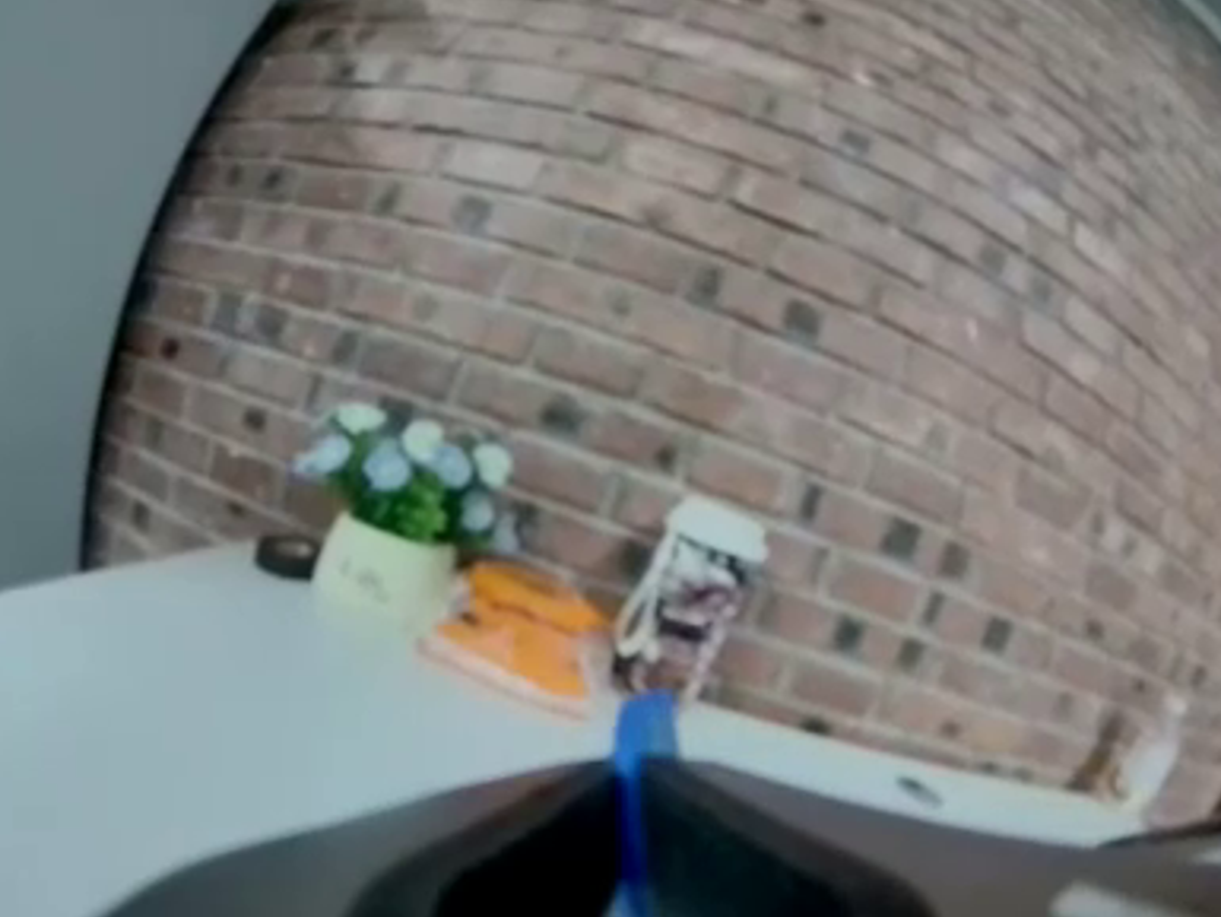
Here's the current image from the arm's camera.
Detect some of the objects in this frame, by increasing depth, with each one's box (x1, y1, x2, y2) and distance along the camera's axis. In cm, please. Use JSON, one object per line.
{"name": "potted artificial flower", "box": [295, 403, 514, 625], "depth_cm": 35.5}
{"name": "black tape roll", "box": [254, 536, 320, 581], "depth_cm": 38.4}

